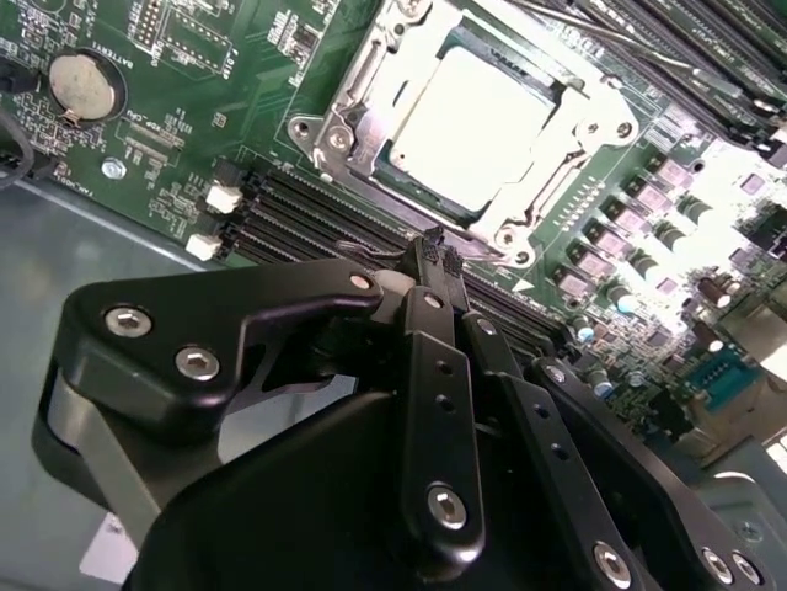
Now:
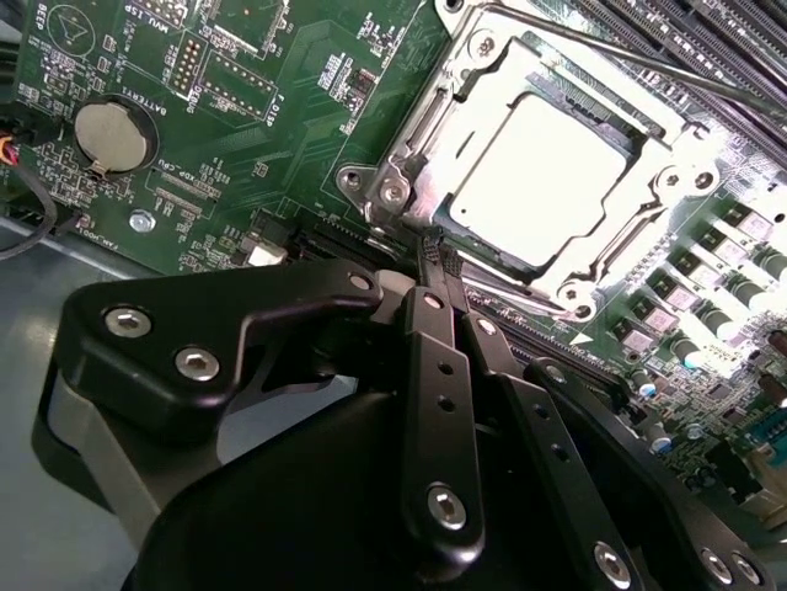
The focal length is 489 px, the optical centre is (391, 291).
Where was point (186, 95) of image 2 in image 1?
[150, 49]
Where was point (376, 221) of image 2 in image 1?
[325, 167]
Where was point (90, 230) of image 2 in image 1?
[67, 178]
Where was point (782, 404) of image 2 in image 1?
[711, 348]
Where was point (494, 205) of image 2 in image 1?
[430, 150]
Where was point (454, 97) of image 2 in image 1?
[388, 49]
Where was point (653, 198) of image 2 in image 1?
[579, 147]
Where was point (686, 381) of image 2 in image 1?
[625, 328]
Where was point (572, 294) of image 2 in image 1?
[508, 239]
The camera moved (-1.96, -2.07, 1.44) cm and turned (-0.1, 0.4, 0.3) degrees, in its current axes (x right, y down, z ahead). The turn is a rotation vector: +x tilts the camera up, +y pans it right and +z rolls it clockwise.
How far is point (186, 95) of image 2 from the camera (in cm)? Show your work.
Match in image 1: (150, 49)
Lens distortion: small
Corrected for the turn = (150, 49) rotated by (0.1, -0.4, -0.3) degrees = (144, 48)
Disparity in y = 48 - 95 = -47 px
Pixels from centre = 48 - 291 = -243 px
Depth = (focal length * move down - pixels from centre * move ahead) / disparity = (489 * (-2.07) - (-243) * 1.44) / (-47) = (-1012.23 - (-349.92)) / (-47) = -662.31 / (-47) = 14.1 cm
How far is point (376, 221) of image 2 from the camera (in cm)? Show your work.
Match in image 1: (325, 167)
Lens distortion: small
Corrected for the turn = (325, 167) rotated by (0.1, -0.4, -0.3) degrees = (321, 166)
Disparity in x = 321 - 376 = -55 px
Pixels from centre = 321 - 391 = -70 px
Depth = (focal length * move right - pixels from centre * move ahead) / disparity = (489 * (-1.96) - (-70) * 1.44) / (-55) = (-958.44 - (-100.8)) / (-55) = -857.64 / (-55) = 15.6 cm
